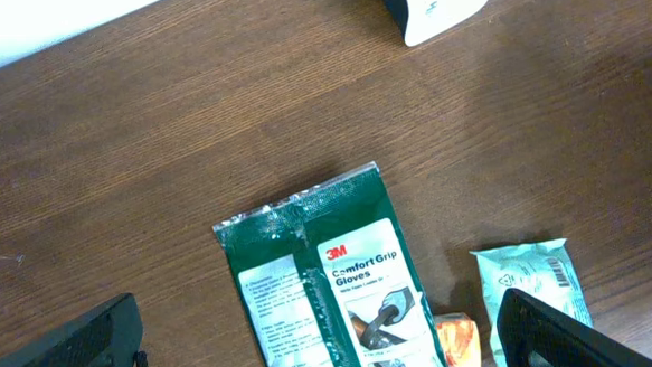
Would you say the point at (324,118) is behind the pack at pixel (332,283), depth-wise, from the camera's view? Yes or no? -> yes
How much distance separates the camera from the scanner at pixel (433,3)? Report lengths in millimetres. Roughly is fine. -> 282 mm
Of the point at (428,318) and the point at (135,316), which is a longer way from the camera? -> the point at (428,318)
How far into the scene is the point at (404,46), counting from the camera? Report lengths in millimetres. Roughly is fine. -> 330 mm
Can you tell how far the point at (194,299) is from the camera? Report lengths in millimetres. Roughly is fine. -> 297 mm
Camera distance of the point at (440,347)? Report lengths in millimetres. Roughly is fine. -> 264 mm
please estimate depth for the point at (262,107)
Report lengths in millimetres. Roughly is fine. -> 320 mm
